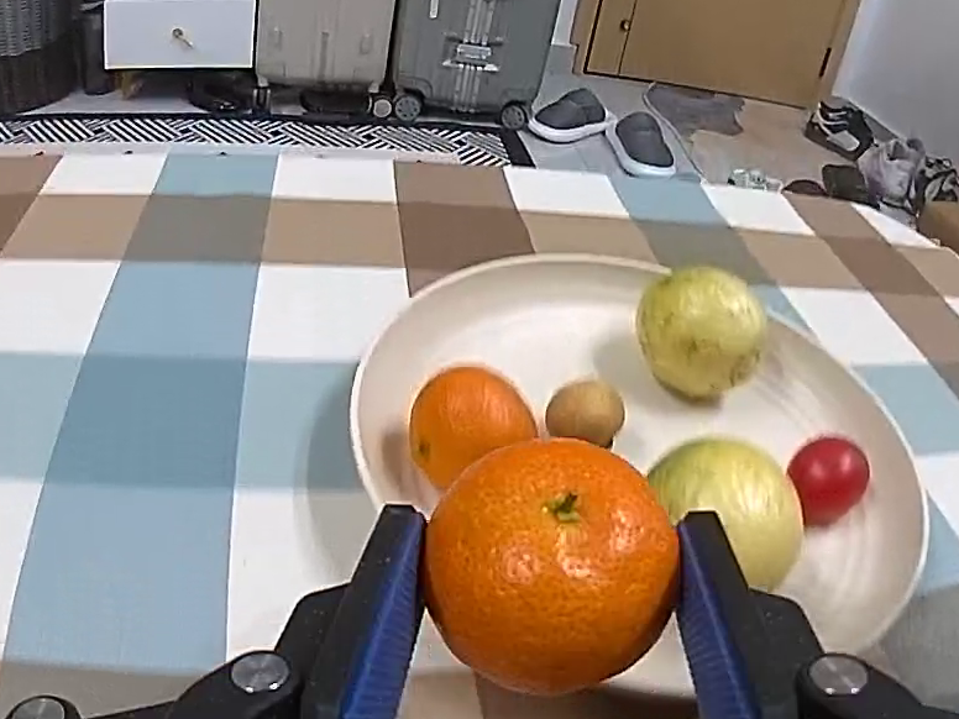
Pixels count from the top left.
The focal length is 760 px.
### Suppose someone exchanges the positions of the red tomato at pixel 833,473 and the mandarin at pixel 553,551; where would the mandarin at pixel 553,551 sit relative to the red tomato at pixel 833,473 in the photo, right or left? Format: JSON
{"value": "right"}

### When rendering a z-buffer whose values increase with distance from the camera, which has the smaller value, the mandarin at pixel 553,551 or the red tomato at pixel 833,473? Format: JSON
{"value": "the mandarin"}

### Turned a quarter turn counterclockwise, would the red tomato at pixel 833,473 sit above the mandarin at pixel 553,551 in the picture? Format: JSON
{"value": "yes"}

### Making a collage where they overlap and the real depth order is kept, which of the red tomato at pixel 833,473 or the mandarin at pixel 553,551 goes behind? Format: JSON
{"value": "the red tomato"}

